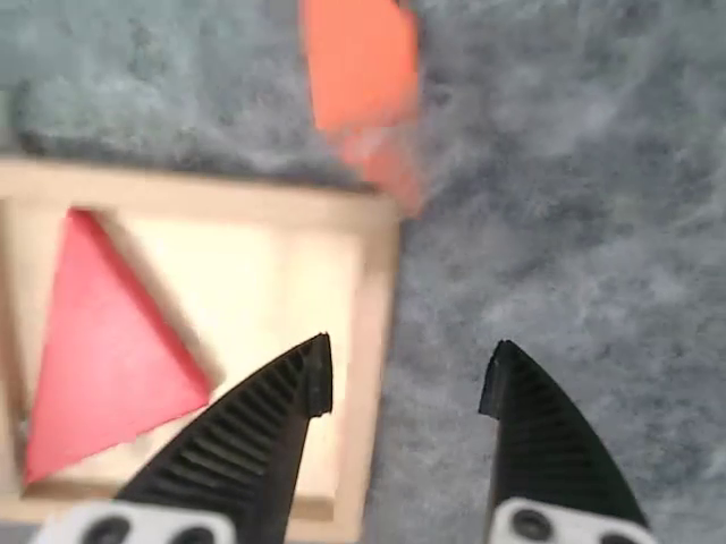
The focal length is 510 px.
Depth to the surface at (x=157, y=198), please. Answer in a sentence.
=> It's about 14.0 cm away.
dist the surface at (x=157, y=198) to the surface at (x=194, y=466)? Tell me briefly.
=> ~8.2 cm
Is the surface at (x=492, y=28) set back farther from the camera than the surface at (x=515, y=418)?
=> yes
